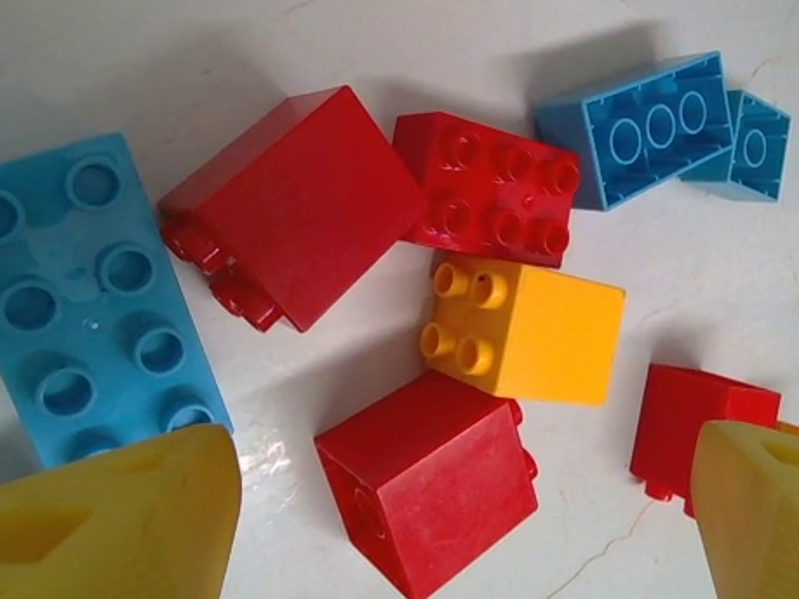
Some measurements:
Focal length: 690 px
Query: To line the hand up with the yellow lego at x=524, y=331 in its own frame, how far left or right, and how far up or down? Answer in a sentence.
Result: The in-plane displacement from the gripper axis to the yellow lego at x=524, y=331 amounts to 15 millimetres to the right and 25 millimetres down.
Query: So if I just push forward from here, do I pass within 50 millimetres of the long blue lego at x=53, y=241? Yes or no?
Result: no
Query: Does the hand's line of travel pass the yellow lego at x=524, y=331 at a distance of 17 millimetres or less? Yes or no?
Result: no
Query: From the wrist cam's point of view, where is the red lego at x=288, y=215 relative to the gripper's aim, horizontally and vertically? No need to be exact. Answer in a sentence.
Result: Jog 33 millimetres to the left and 15 millimetres up.
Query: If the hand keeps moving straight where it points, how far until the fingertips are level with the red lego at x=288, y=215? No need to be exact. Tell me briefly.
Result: 45 millimetres more.
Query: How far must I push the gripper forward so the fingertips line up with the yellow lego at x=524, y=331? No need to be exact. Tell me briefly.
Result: Looks like 64 millimetres.
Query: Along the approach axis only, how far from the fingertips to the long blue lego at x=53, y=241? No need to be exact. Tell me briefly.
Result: Close to 32 millimetres.
